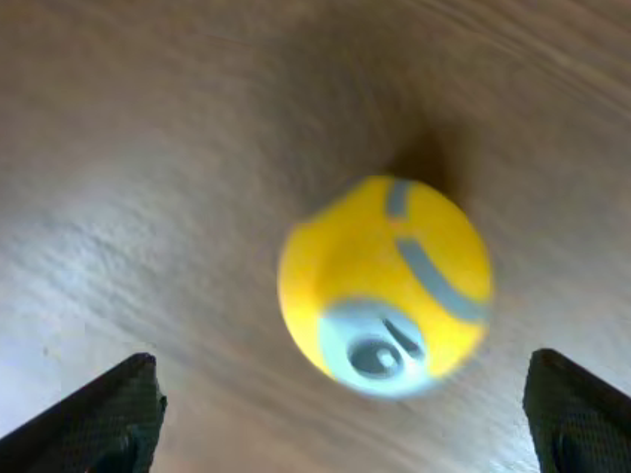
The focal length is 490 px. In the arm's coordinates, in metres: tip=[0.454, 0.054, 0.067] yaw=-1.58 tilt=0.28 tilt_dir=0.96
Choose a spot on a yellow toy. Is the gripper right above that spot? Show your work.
Yellow toy: pixel (384, 280)
Spot straight below the gripper: (361, 332)
Gap right in the picture ~ 0.004 m
Gap up in the picture ~ 0.012 m
Picture right, in the arm's axes = (cos(yaw), sin(yaw)) = (cos(-1.58), sin(-1.58)) = (-0.009, -1.000)
Picture up, in the arm's axes = (-sin(yaw), cos(yaw)) = (1.000, -0.009)
Move = gap right * picture right + gap up * picture up = 0.004 * (-0.009, -1.000) + 0.012 * (1.000, -0.009) = (0.012, -0.004) m
Goal = tip + move = (0.454, 0.054) + (0.012, -0.004) = (0.466, 0.050) m
Length of the move = sqrt(0.012**2 + (-0.004)**2) = 0.013 m
Lined up (within 0.02 m)? 0.013 < 0.02, so yes
